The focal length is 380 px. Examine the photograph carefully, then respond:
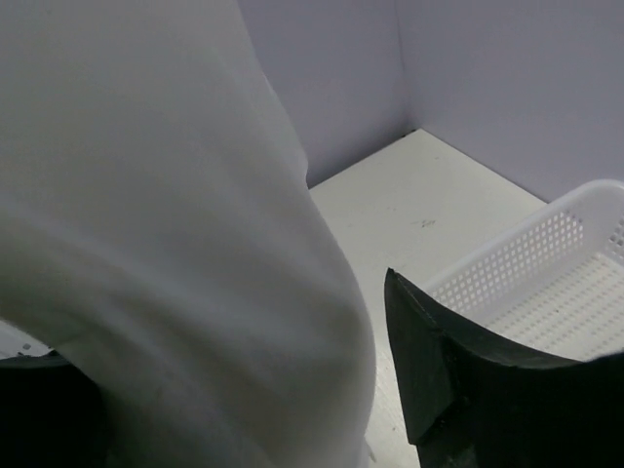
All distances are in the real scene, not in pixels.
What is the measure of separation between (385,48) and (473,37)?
22.1cm

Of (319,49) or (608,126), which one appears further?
(319,49)

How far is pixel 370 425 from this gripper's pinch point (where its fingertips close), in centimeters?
40.8

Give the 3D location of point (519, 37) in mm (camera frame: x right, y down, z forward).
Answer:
(278, -271, 530)

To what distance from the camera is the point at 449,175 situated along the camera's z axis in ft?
2.460

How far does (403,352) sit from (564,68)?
0.539 meters

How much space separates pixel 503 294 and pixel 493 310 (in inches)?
0.99

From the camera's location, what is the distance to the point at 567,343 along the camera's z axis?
1.567 feet

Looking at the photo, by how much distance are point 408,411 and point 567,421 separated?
75 mm

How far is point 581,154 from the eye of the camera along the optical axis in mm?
535

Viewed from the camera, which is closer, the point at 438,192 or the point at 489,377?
the point at 489,377

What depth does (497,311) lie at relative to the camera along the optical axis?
0.525 m

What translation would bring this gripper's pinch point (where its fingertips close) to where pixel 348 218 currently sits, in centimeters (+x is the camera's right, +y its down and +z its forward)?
(6.1, -4.4, 59.9)

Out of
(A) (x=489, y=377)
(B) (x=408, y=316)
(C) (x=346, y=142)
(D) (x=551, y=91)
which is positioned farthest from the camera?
(C) (x=346, y=142)

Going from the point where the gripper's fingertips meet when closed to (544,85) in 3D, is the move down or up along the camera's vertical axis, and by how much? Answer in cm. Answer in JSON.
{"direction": "up", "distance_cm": 22.4}

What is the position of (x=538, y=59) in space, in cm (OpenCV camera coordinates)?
(30.0, -23.6, 52.0)

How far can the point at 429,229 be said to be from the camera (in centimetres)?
67.2

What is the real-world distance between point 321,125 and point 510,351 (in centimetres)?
78.4

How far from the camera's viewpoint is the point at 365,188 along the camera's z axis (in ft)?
2.604

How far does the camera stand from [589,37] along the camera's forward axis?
445mm

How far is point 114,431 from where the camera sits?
69 millimetres

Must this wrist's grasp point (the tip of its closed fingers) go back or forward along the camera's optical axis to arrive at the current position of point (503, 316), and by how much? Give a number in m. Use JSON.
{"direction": "forward", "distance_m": 0.374}

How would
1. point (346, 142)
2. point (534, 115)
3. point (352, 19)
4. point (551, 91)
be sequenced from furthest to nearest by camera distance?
point (346, 142) → point (352, 19) → point (534, 115) → point (551, 91)

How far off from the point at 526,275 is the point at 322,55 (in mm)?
530

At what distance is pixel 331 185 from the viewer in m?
0.830

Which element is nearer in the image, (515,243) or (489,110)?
(515,243)

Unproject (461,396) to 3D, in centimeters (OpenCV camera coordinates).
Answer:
(2.6, 3.0, 6.9)
